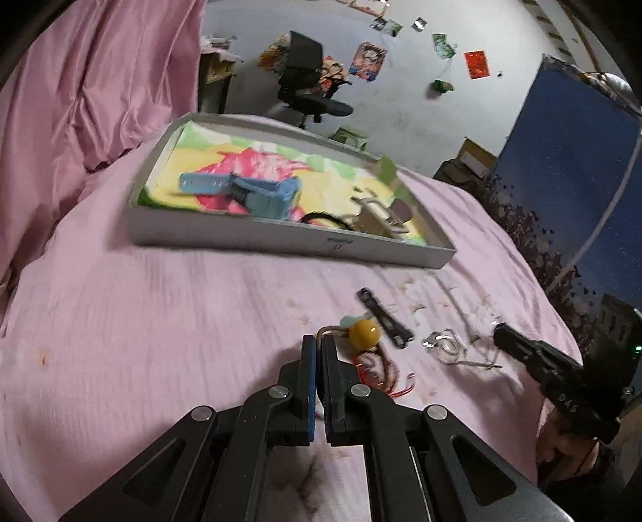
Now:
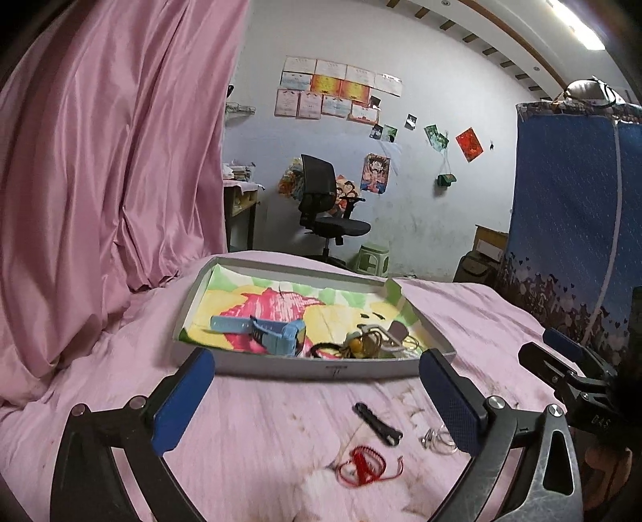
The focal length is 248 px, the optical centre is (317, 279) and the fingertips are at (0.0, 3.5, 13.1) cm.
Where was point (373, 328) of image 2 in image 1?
[371, 202]
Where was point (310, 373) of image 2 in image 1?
[307, 246]
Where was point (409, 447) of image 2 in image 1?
[417, 351]
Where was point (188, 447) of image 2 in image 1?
[157, 355]
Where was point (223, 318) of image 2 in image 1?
[196, 176]
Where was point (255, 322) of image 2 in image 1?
[238, 179]
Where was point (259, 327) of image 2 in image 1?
[243, 184]
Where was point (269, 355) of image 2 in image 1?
[259, 218]
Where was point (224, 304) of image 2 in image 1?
[196, 163]
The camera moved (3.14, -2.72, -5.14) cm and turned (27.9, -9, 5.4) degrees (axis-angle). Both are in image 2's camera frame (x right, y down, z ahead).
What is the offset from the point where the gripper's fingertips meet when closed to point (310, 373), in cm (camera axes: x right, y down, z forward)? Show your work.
Same point in image 1: (307, 246)
Lens distortion: small
With the camera's turn undone = (307, 246) rotated by (-27.9, 9, -5.4) degrees = (350, 370)
Parallax in x = 350 - 310 = 40 px
Pixels from centre = 350 - 317 = 33 px
Depth = (focal length * move right - pixels from centre * move ahead) / parallax = (248 * 3.14 - 33 * (-5.14)) / 40 = (778.72 - (-169.62)) / 40 = 948.34 / 40 = 23.7 cm
Right of the camera: about -0.7 cm
Down from the camera: about 9.4 cm
From the fingertips = (right, down, depth) - fingertips = (-0.7, 9.4, 23.7) - (0.0, 3.5, 13.1) = (-0.7, 5.9, 10.6) cm
If I closed now, would that point be between the fingertips? no
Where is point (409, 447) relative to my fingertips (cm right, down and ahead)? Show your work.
Same point in image 1: (417, 351)
Lens distortion: too large to triangulate
Estimated depth: about 16.9 cm
Right of the camera: about 8.1 cm
Down from the camera: about 14.7 cm
From the fingertips = (right, down, depth) - fingertips = (8.1, 14.7, 16.9) - (0.0, 3.5, 13.1) = (8.1, 11.2, 3.8) cm
If I closed now, would that point be between the fingertips? no
